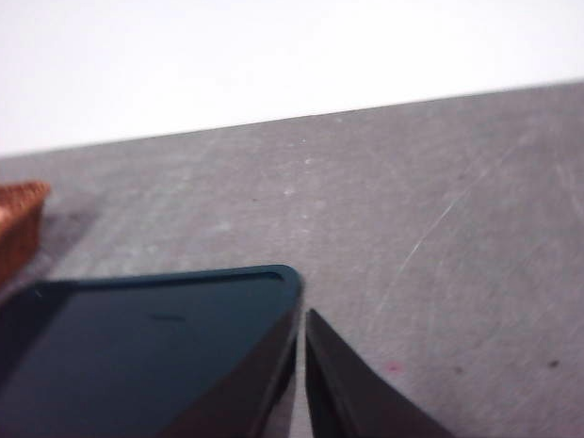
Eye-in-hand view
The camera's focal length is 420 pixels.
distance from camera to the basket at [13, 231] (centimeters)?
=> I'd estimate 40.2 cm.
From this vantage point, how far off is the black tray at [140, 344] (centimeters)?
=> Looks like 30.9 cm.
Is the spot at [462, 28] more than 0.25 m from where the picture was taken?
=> Yes.
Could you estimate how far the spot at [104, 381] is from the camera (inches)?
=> Depth: 11.3 in.
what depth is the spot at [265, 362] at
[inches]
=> About 3.5 in from the camera.
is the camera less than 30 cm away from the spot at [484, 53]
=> No.
